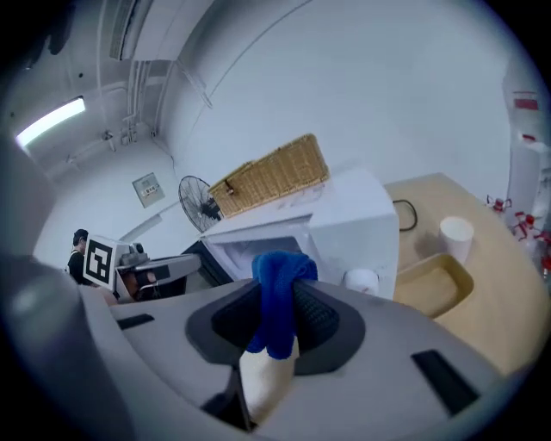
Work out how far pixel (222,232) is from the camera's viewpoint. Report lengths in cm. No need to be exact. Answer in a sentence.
Seen from the camera, pixel (222,232) lies at a depth of 27 cm.
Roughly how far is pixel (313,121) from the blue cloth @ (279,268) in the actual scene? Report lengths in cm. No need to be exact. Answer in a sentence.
Measured point to point, pixel (313,121) and the blue cloth @ (279,268) are 101 cm apart.
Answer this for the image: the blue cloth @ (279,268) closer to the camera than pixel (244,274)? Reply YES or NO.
YES.
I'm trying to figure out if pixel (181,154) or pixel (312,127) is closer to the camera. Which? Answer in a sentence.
For pixel (181,154) versus pixel (312,127), closer to the camera is pixel (312,127).
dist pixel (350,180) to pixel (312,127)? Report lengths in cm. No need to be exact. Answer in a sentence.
distance from pixel (350,180) to pixel (312,127) is roughly 85 cm
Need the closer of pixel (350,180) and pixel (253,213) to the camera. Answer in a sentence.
Between pixel (253,213) and pixel (350,180), the nearer to the camera turns out to be pixel (350,180).
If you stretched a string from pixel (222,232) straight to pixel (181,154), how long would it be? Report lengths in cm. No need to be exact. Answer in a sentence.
From pixel (222,232) to pixel (181,154) it is 257 cm.
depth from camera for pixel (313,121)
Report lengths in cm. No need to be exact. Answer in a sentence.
The range from the camera to pixel (313,121) is 77 cm.
